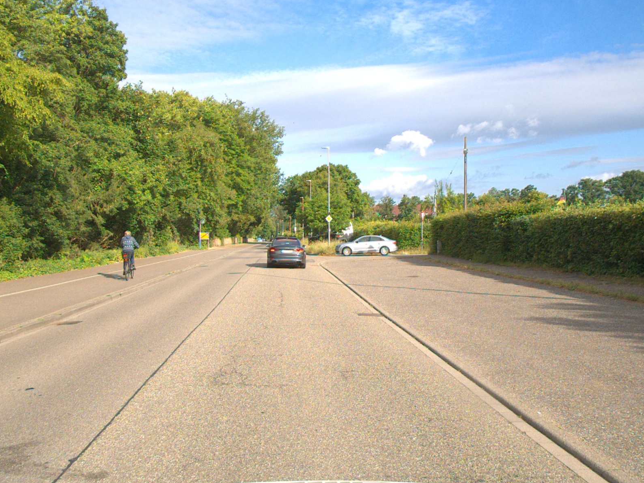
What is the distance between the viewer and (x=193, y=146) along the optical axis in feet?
235

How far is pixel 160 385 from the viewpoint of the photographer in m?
6.94

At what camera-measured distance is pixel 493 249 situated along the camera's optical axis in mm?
27117

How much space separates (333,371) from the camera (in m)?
7.82

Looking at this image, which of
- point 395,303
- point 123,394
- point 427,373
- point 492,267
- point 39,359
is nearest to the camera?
point 123,394

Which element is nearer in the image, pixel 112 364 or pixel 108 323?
pixel 112 364

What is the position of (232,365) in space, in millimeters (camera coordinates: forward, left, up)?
(8172, 1117, -1473)

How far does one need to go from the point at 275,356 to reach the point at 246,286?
12287mm

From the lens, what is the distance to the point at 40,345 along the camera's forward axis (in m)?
10.4

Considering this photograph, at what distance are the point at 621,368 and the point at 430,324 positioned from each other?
466 centimetres

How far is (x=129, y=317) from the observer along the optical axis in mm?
13673

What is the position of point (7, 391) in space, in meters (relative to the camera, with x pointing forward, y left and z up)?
(7.01, 3.40, -1.54)

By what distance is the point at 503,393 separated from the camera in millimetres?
6734

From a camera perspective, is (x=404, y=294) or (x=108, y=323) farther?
(x=404, y=294)

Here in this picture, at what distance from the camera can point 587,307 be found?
13.5 metres

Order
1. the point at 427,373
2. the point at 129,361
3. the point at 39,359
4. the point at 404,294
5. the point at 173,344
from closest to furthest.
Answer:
1. the point at 427,373
2. the point at 129,361
3. the point at 39,359
4. the point at 173,344
5. the point at 404,294

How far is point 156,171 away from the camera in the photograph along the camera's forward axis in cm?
3980

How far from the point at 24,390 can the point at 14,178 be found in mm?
21007

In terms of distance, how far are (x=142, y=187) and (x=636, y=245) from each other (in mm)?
30647

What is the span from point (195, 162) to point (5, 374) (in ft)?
211

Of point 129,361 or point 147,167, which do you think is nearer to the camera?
point 129,361

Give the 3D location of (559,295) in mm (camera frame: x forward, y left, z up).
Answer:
(16081, -5740, -1241)

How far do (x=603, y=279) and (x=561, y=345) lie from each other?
959 centimetres
